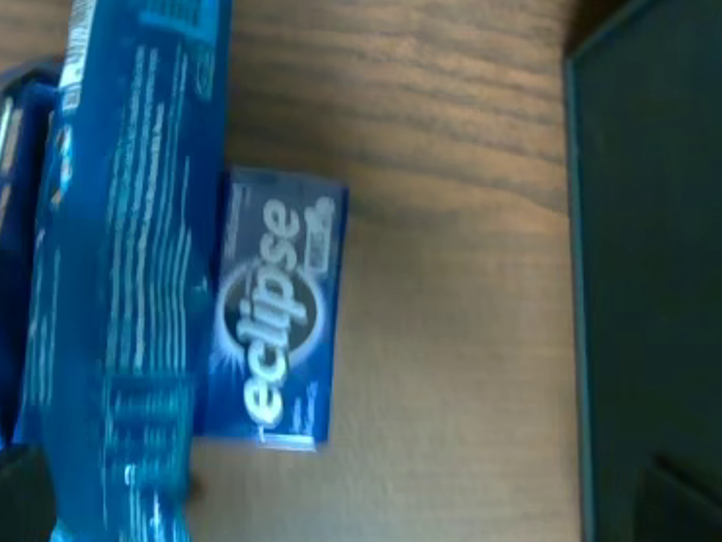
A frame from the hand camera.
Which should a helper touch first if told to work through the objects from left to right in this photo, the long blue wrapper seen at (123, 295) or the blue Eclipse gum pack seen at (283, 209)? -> the long blue wrapper
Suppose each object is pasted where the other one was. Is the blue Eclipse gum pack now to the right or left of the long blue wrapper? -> left
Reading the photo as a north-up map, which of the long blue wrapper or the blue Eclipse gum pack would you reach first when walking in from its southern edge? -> the long blue wrapper
